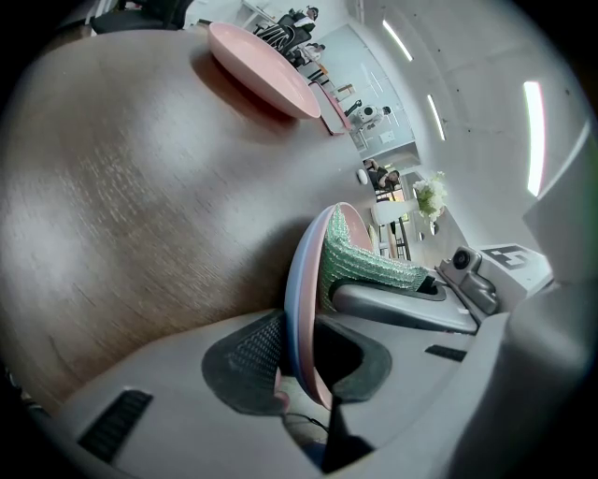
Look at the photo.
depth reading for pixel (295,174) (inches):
6.8
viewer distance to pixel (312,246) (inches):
4.1
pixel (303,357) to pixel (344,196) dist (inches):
12.1
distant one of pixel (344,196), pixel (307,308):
pixel (344,196)
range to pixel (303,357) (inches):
3.3
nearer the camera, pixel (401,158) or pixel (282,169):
pixel (282,169)
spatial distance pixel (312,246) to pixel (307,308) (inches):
1.7
